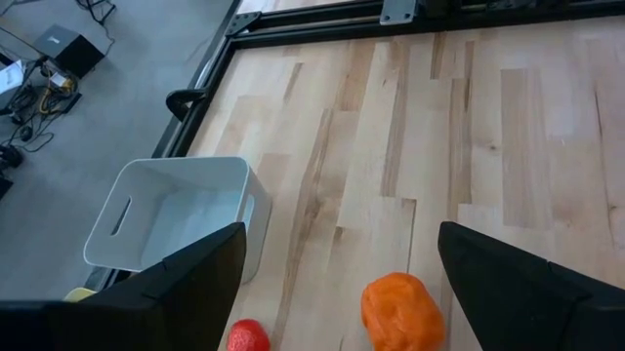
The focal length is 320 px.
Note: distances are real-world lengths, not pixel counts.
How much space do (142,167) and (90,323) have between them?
17.41 inches

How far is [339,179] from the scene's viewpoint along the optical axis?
1.323ft

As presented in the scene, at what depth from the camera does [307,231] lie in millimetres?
383

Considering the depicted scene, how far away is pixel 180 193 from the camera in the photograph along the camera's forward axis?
1.532ft

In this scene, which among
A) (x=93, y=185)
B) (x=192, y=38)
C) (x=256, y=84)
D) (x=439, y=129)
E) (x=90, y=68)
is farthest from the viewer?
(x=90, y=68)

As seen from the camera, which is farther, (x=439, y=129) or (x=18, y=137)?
(x=18, y=137)

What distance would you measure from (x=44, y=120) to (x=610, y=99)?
10.780 feet

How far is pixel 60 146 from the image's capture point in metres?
2.244

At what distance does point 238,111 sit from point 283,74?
9.8cm

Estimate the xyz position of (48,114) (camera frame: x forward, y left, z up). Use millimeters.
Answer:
(2477, 2116, 509)

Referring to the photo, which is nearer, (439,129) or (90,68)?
(439,129)

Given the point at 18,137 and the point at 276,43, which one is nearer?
the point at 276,43

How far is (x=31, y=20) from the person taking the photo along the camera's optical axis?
11.099 ft

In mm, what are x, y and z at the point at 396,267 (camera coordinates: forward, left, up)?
(333, -86, -94)

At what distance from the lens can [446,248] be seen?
0.101 meters

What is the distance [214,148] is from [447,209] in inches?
13.73

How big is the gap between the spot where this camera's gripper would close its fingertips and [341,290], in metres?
0.251

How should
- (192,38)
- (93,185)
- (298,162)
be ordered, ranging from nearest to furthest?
(298,162), (93,185), (192,38)

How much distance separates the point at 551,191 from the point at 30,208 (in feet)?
8.805

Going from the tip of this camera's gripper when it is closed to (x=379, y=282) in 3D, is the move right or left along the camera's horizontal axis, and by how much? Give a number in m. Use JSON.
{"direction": "right", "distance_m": 0.046}

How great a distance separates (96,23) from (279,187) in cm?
352.9

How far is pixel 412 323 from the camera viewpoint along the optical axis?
24.8 cm

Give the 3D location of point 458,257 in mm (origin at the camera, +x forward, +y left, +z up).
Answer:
(94, -43, -24)

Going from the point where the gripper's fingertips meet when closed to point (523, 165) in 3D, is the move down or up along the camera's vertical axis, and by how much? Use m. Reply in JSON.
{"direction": "up", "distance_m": 0.034}

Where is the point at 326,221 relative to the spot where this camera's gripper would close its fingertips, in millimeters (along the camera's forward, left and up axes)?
(272, -3, -33)

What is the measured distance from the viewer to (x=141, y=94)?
2256 mm

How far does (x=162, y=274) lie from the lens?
0.067 meters
